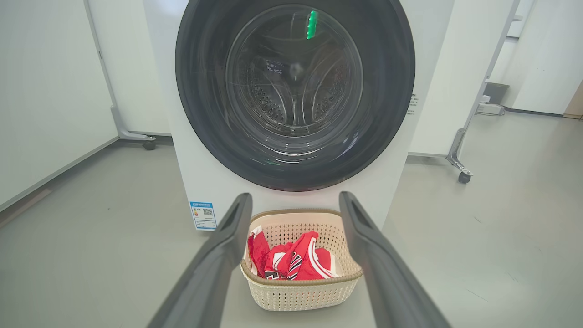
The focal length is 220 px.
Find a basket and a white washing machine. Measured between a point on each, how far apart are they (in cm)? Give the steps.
Basket: at (280, 295), depth ~ 47.0 cm
White washing machine: at (296, 75), depth ~ 53.0 cm
Difference across the image ~ 49.2 cm
Depth difference = 53.0 - 47.0 = 6.0 cm
Distance = sqrt(difference across the image**2 + depth difference**2) = sqrt(49.2**2 + 6.0**2) = 49.6 cm
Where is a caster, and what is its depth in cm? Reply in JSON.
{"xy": [464, 178], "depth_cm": 106.4}
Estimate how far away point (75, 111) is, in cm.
88.8
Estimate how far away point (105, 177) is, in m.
0.856
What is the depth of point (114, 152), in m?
1.041
